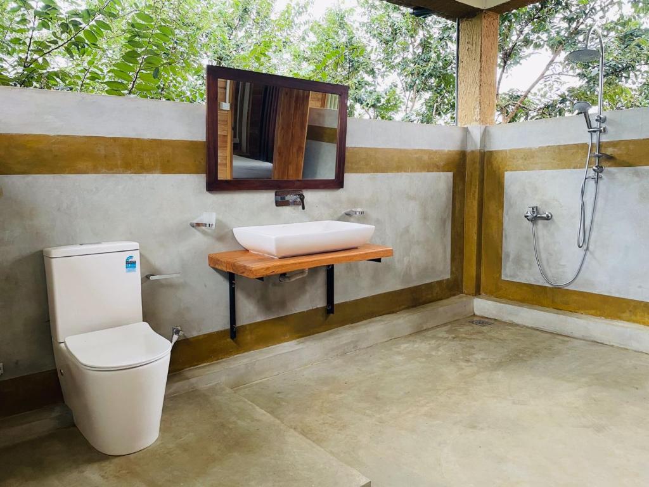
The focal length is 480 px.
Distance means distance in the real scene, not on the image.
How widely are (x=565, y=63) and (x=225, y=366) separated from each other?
476 centimetres

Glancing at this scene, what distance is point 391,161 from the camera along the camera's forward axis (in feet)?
12.1

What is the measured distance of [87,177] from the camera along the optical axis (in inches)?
90.1

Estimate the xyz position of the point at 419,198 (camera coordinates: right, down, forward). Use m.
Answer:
(0.78, -0.37, 3.93)

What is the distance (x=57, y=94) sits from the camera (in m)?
2.17

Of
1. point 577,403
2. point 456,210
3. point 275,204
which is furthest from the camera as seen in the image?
point 456,210

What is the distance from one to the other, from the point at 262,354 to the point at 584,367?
2048 millimetres

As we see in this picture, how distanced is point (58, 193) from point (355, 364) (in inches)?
79.1

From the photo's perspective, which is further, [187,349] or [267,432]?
[187,349]

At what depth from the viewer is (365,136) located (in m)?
3.48

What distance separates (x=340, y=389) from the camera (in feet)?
9.12

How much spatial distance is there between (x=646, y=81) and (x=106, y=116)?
4.94 meters

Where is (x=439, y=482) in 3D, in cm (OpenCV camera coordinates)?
(45, 95, 188)

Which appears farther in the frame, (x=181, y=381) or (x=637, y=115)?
(x=637, y=115)

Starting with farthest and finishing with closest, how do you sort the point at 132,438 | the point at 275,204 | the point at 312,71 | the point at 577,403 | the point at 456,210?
the point at 312,71, the point at 456,210, the point at 275,204, the point at 577,403, the point at 132,438

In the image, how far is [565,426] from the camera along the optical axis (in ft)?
7.60

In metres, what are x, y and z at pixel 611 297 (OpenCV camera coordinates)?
(2.10, 0.40, 3.48)

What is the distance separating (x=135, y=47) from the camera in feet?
11.5

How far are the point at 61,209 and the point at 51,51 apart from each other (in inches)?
59.3

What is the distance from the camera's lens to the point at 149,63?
3.57 meters

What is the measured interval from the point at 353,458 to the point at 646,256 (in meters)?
2.56

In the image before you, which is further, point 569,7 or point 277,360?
point 569,7

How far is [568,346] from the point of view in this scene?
3430mm
